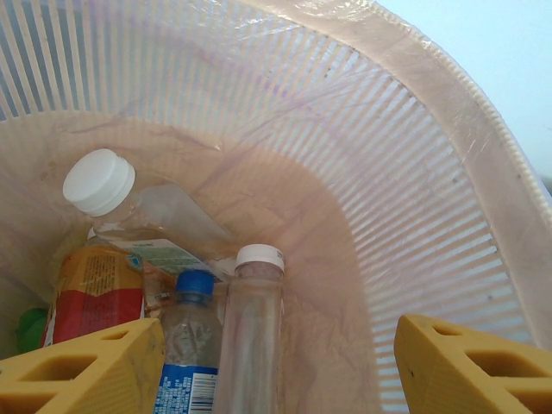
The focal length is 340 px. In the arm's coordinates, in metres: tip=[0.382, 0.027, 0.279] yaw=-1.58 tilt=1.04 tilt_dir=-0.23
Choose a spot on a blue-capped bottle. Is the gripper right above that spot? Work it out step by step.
Blue-capped bottle: at (192, 328)
Where the gripper would land: (193, 381)
Gap right in the image ≈ -0.004 m
Gap up in the image ≈ 0.035 m
Image right, in the arm's axes = (cos(yaw), sin(yaw)) = (cos(-1.58), sin(-1.58)) = (-0.009, -1.000)
Image up, in the arm's axes = (-sin(yaw), cos(yaw)) = (1.000, -0.009)
Move = gap right * image right + gap up * image up = -0.004 * (-0.009, -1.000) + 0.035 * (1.000, -0.009) = (0.035, 0.004) m
Goal = tip + move = (0.382, 0.027) + (0.035, 0.004) = (0.417, 0.031) m
Distance to move = sqrt(0.035^2 + 0.004^2) = 0.035 m
Lined up (within 0.02 m)? 0.035 >= 0.02, so no
